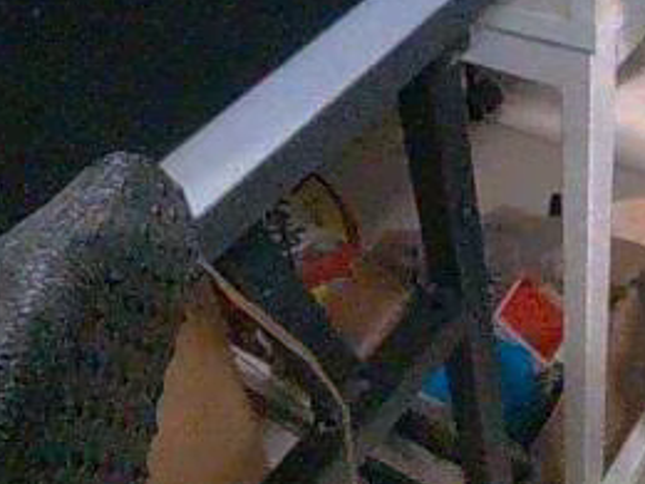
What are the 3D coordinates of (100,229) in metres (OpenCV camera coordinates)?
(-0.017, -0.001, 0.082)

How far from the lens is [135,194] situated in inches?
3.53

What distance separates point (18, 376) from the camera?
68 mm

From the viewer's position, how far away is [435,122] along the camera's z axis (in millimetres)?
489

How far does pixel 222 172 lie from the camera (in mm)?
305

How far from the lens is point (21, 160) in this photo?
0.886ft

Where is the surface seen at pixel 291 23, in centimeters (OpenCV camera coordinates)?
(-1.0, -7.3, 33.5)

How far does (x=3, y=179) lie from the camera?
26.8cm

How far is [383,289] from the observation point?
1.04 meters

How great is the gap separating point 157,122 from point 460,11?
12.5 cm

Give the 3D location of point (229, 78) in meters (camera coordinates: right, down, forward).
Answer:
(-0.029, -0.052, 0.321)

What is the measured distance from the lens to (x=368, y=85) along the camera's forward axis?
33.3 cm

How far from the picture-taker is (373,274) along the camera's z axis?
106.3 cm
